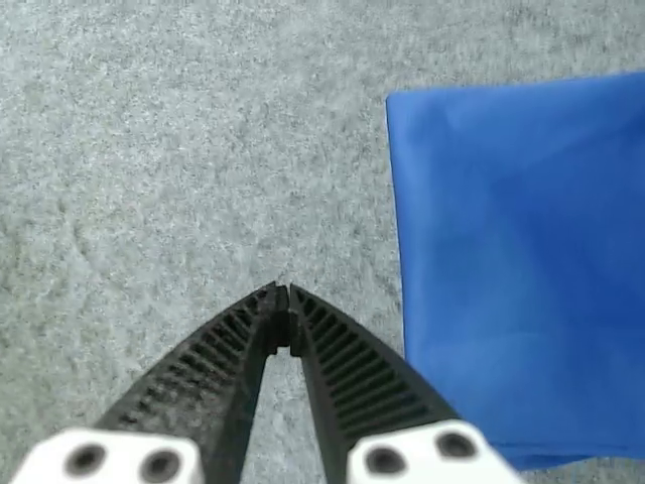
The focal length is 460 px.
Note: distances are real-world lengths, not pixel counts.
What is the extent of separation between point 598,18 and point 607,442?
0.192 metres

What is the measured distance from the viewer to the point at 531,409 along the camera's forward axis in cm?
17.3

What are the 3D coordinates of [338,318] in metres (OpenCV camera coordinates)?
(0.006, 0.021, 0.118)

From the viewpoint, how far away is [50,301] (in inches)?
10.29

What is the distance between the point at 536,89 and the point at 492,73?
3.4 cm

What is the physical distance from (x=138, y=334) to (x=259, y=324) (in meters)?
0.155

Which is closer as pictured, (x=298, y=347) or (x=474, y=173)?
(x=298, y=347)

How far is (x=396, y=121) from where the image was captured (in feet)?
0.686

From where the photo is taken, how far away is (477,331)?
7.32 inches

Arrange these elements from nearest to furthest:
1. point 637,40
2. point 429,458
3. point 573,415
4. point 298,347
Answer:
point 429,458 → point 298,347 → point 573,415 → point 637,40

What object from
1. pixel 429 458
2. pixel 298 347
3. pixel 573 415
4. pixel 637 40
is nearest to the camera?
pixel 429 458

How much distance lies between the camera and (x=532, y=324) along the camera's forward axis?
184 millimetres

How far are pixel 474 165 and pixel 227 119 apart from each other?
13.4 centimetres

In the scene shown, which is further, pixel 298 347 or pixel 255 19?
pixel 255 19

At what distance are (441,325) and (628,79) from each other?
0.129 m

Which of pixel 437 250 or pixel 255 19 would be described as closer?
pixel 437 250

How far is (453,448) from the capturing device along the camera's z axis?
7.9 cm

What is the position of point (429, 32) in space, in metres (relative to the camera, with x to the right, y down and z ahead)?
(0.059, -0.105, 0.238)

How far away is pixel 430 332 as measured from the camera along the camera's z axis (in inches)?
7.45

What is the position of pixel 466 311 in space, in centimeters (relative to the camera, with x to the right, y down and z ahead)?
(6.1, 3.1, 18.9)

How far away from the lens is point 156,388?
9.2 cm

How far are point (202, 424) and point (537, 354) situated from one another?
0.144m

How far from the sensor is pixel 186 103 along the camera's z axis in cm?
26.0
